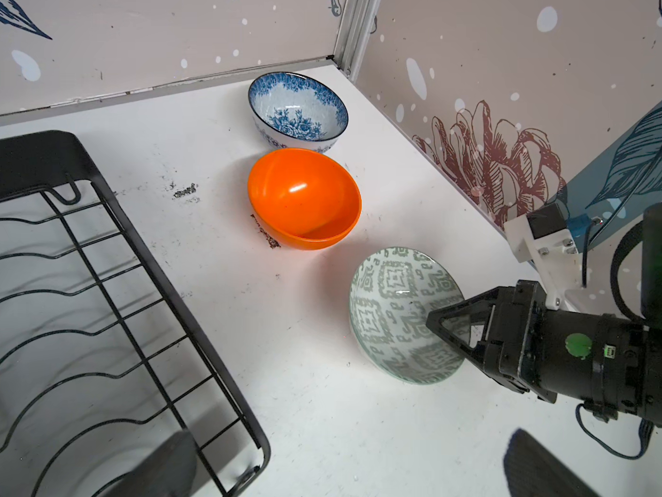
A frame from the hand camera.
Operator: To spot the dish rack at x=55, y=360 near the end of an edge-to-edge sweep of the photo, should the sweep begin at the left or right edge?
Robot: right
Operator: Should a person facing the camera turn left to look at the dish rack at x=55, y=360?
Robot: no
